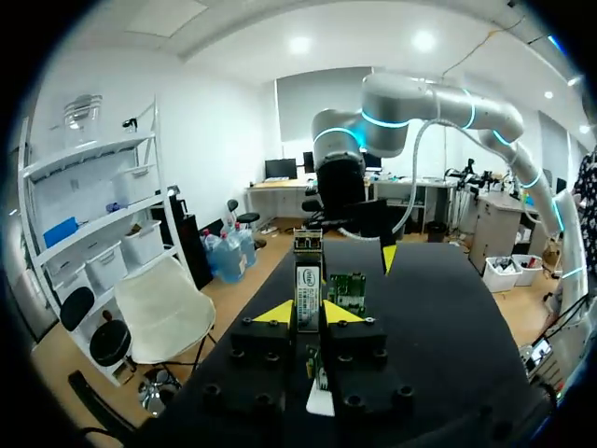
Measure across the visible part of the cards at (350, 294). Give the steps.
Physical size ≈ 6.6 cm
Opposite edges: (327, 294), (364, 294)
Size in pixels = 364 − 327 = 37 px
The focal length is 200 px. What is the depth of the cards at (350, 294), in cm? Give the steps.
Depth = focal length × physical size / size in pixels = 200 × 6.6 / 37 = 35.7 cm
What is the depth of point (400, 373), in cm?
24.9
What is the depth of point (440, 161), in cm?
236.1
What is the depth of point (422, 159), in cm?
247.4
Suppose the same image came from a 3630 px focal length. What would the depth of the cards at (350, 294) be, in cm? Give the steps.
Depth = focal length × physical size / size in pixels = 3630 × 6.6 / 37 = 647.5 cm
